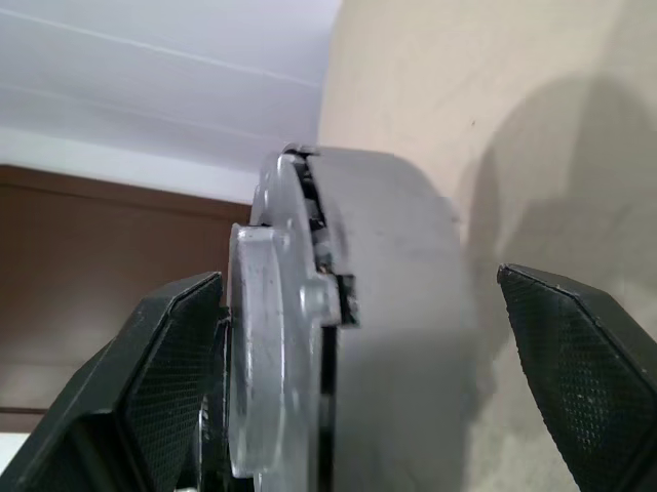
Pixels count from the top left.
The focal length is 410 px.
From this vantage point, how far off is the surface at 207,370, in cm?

The surface at 207,370 sits about 8.7 cm away.

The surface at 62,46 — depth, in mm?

891 mm from the camera.

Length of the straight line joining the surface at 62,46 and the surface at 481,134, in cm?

Somewhere around 103.1 cm.

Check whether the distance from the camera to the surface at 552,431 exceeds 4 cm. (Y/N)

Y.

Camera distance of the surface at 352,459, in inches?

2.8 in, roughly.

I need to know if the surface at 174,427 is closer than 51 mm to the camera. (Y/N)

N.

